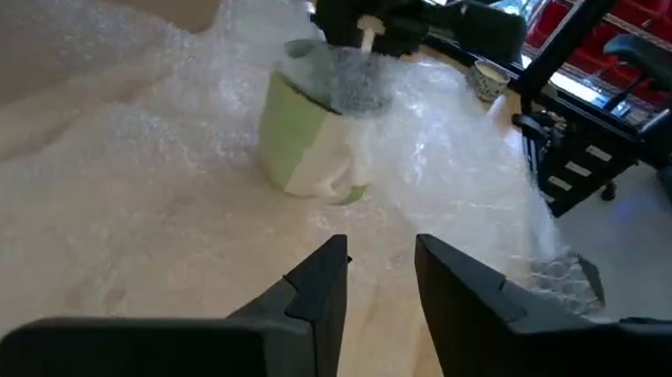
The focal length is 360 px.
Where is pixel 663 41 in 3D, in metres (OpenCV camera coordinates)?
(1.976, -0.889, 2.114)

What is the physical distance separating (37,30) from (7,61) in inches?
2.15

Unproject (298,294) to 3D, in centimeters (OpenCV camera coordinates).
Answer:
(-0.7, 2.0, 6.9)

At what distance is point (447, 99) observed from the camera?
0.52 meters

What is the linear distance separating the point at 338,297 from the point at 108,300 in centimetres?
19.1

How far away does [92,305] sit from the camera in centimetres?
20.7

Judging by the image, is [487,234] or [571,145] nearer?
[487,234]

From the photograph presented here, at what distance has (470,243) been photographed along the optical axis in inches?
13.63

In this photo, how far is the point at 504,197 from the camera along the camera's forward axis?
0.41 m

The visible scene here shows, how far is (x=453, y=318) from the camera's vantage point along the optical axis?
0.242 ft

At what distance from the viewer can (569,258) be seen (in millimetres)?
306

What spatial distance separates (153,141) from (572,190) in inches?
28.81

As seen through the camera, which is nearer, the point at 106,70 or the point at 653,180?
the point at 106,70

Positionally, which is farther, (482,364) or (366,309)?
(366,309)

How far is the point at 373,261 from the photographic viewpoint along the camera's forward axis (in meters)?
0.29

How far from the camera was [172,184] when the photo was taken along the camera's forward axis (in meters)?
0.28

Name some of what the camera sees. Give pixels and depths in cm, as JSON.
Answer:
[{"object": "green mug", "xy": [304, 144], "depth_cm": 24.9}]

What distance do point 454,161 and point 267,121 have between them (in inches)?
10.04
